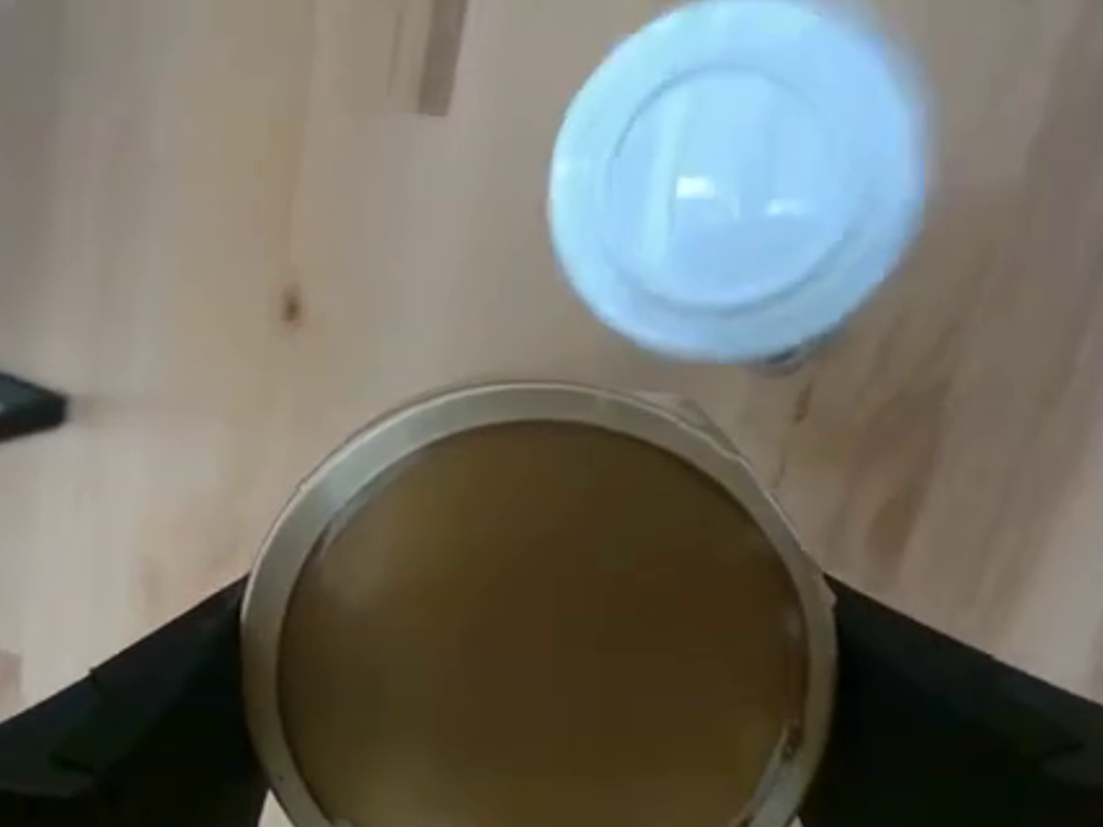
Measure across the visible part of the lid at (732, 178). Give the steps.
Physical span ≈ 4.5 cm
Edges: (551, 178), (923, 178)
Span in the image = 923 - 551 = 372 px
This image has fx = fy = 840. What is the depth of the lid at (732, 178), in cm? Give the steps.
Distance = focal length * physical span / span in the image = 840 * 4.5 / 372 = 10.2 cm
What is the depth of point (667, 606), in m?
0.082
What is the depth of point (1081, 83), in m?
0.176
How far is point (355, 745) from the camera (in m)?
0.085
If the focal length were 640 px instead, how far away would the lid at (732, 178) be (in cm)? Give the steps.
Distance = focal length * physical span / span in the image = 640 * 4.5 / 372 = 7.7 cm
